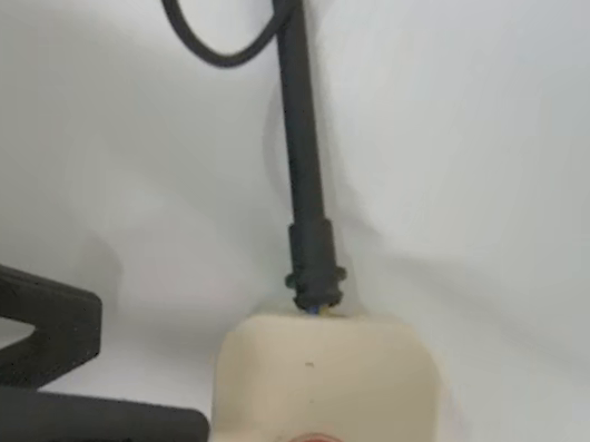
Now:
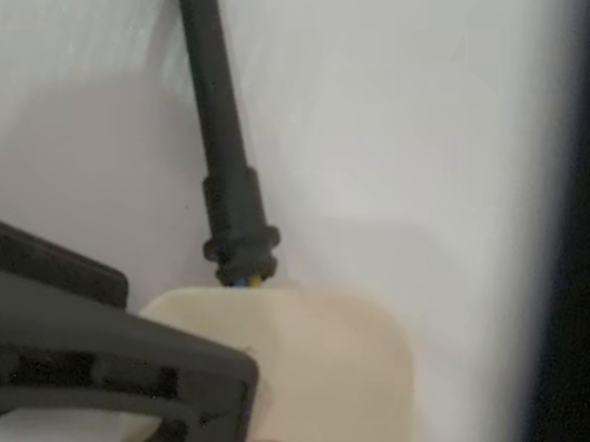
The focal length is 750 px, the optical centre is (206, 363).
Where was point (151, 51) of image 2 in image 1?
[267, 121]
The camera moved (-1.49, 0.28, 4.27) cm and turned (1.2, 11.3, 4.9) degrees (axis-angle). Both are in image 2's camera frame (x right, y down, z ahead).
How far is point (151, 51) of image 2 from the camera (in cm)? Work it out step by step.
Same point in image 1: (267, 121)
Lens distortion: small, but non-square pixels can throw off triangulation
Estimated depth ≈ 13.2 cm
